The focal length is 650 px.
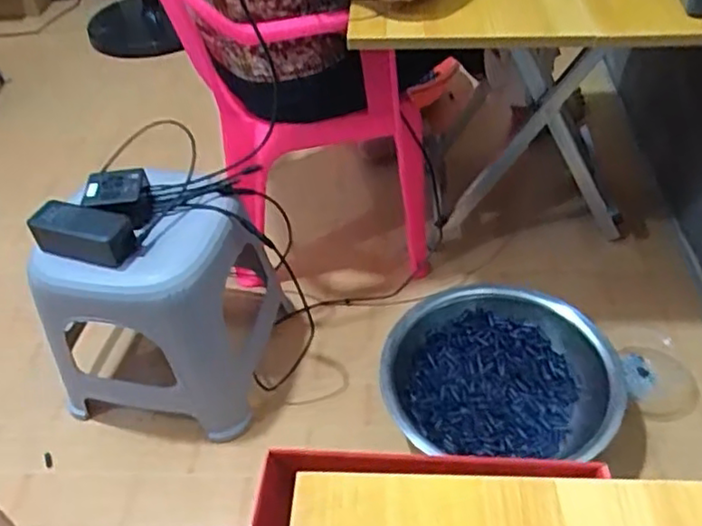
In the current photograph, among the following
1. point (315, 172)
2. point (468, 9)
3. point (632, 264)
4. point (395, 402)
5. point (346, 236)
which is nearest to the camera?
point (468, 9)

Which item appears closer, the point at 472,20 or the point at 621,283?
the point at 472,20

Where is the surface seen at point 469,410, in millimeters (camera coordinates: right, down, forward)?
(179, 223, 987)

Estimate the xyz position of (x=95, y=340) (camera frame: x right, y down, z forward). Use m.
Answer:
(-0.463, 0.140, 1.184)

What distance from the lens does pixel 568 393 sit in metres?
1.01

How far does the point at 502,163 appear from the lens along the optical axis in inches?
45.07

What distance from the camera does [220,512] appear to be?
942 mm

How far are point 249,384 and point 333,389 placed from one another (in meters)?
0.15

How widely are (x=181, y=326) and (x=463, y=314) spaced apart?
44.7 centimetres

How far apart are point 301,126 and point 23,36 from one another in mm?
1520

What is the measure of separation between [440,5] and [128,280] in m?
0.58

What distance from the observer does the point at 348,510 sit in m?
0.39

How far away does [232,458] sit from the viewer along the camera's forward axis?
0.98 metres

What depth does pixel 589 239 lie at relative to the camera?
1268 millimetres

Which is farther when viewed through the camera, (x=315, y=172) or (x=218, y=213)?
(x=315, y=172)

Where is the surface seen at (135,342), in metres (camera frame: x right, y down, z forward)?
(-0.389, 0.144, 1.179)

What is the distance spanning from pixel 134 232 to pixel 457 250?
75.3cm

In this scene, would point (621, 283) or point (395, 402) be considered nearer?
point (395, 402)

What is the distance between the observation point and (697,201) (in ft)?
3.94

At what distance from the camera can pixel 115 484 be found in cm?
98.9

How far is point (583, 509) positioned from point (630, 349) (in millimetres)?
773

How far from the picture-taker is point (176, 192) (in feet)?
3.09

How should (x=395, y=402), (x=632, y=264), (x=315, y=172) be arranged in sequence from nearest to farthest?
1. (x=395, y=402)
2. (x=632, y=264)
3. (x=315, y=172)
